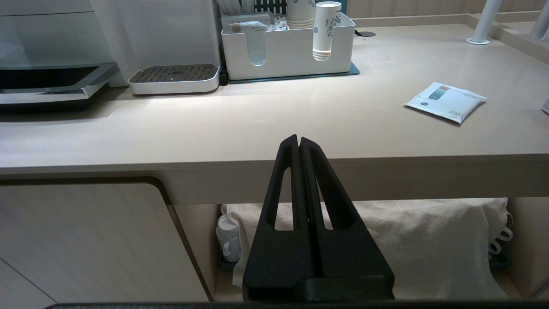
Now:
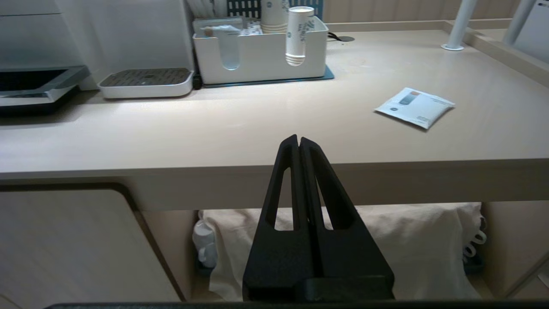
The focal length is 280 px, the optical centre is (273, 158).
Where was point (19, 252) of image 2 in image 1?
[55, 244]
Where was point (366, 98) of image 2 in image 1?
[394, 93]
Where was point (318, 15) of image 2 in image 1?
[342, 10]
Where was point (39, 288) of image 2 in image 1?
[71, 279]
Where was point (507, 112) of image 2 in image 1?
[542, 106]
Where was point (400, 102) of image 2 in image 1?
[430, 97]
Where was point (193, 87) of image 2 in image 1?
[219, 83]
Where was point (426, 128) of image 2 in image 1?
[459, 122]
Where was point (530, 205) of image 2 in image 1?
out of view
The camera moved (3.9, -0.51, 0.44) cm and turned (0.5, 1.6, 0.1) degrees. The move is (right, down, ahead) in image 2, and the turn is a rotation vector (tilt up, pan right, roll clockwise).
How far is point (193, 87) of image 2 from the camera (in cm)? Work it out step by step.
Match in image 1: (219, 83)
Lens distortion: small
Corrected for the turn = (219, 83) rotated by (-0.5, -1.6, -0.1) degrees = (211, 85)
Disparity in x = 211 - 193 = 18 px
Pixels from centre = 211 - 273 = -62 px
Depth = (focal length × move right - pixels from centre × move ahead) / disparity = (280 × 3.9 - (-62) × 0.44) / 18 = (1092 - (-27.28)) / 18 = 1119.28 / 18 = 62.2 cm
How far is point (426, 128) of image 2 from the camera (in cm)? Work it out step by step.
Match in image 1: (459, 122)
Lens distortion: small
Corrected for the turn = (459, 122) rotated by (-0.5, -1.6, -0.1) degrees = (448, 125)
Disparity in x = 448 - 426 = 22 px
Pixels from centre = 448 - 273 = 175 px
Depth = (focal length × move right - pixels from centre × move ahead) / disparity = (280 × 3.9 - 175 × 0.44) / 22 = (1092 - 77) / 22 = 1015 / 22 = 46.1 cm
